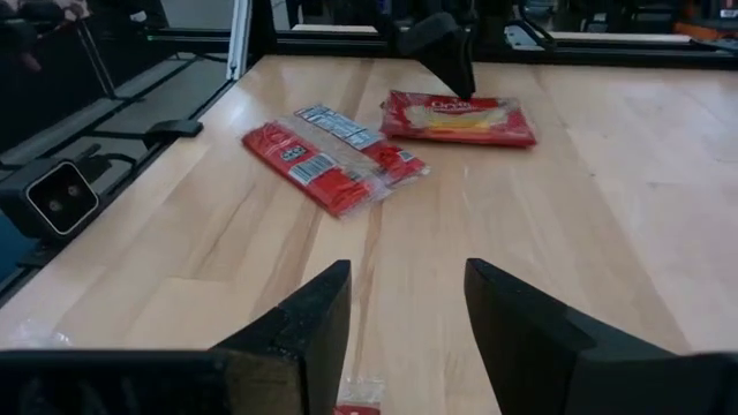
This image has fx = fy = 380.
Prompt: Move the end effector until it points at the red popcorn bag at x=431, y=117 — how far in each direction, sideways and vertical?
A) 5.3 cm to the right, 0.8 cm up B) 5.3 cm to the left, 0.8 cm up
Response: A

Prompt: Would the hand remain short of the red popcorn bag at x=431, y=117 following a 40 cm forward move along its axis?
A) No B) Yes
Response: A

